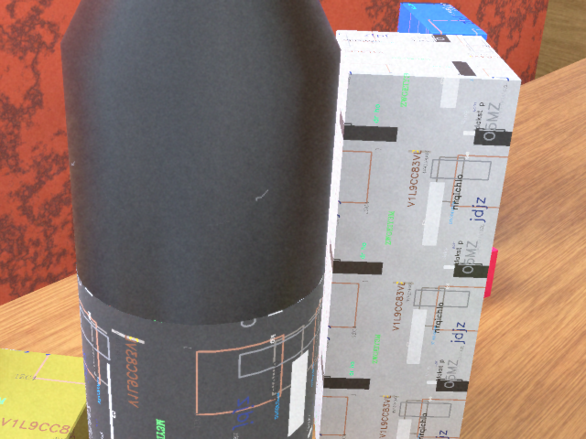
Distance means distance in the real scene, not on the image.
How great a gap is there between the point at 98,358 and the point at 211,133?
9.7 centimetres

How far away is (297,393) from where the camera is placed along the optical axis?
0.296m

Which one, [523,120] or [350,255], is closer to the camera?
[350,255]

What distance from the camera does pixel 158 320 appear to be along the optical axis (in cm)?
26.3

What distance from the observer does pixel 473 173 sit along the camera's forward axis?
36.2cm

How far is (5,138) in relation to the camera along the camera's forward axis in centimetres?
79.2

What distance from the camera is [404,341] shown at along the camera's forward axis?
1.310 feet

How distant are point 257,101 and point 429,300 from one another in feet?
0.608

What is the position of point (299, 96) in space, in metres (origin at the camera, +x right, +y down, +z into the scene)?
(0.002, -0.036, 0.243)

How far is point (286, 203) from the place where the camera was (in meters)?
0.255

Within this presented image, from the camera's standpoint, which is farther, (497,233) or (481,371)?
(497,233)

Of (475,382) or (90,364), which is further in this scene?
(475,382)

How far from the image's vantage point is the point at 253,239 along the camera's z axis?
0.832 ft

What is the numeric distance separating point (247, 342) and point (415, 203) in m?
0.128

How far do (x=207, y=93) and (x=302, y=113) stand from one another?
0.102 ft

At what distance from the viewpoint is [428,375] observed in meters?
0.408

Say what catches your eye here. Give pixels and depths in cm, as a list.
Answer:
- box [409,230]: 37.3 cm

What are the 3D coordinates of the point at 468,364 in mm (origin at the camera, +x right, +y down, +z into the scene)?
(85, 70, 406)
